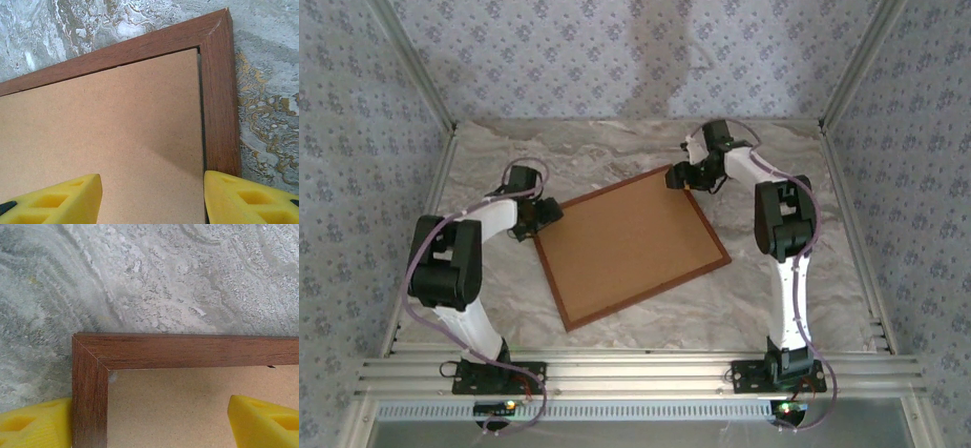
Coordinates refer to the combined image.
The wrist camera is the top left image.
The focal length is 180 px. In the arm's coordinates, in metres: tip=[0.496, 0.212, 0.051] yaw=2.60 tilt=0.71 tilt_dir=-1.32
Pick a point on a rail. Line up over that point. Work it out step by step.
Rail: at (219, 93)
Going straight down, the gripper lands at: (169, 171)
Gap right in the picture ≈ 0.030 m
Gap up in the picture ≈ 0.045 m
Picture right, in the arm's axes = (cos(yaw), sin(yaw)) = (cos(2.60), sin(2.60)) = (-0.857, 0.516)
Picture up, in the arm's axes = (-sin(yaw), cos(yaw)) = (-0.516, -0.857)
Move = gap right · picture right + gap up · picture up = 0.030 · (-0.857, 0.516) + 0.045 · (-0.516, -0.857) = (-0.049, -0.023) m
New position = tip + move = (0.496, 0.212) + (-0.049, -0.023) = (0.447, 0.189) m
Length of the move = √((-0.049)² + (-0.023)²) = 0.054 m
Already lined up (within 0.02 m)? 0.054 ≥ 0.02, so no
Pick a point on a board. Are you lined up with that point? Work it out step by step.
Board: at (108, 126)
Going straight down, the gripper lands at: (169, 171)
Gap right in the picture ≈ -0.051 m
Gap up in the picture ≈ 0.027 m
Picture right, in the arm's axes = (cos(yaw), sin(yaw)) = (cos(2.60), sin(2.60)) = (-0.857, 0.516)
Picture up, in the arm's axes = (-sin(yaw), cos(yaw)) = (-0.516, -0.857)
Move = gap right · picture right + gap up · picture up = -0.051 · (-0.857, 0.516) + 0.027 · (-0.516, -0.857) = (0.030, -0.049) m
New position = tip + move = (0.496, 0.212) + (0.030, -0.049) = (0.526, 0.163) m
Length of the move = √(0.030² + (-0.049)²) = 0.057 m
Lined up (within 0.02 m)? 0.057 ≥ 0.02, so no
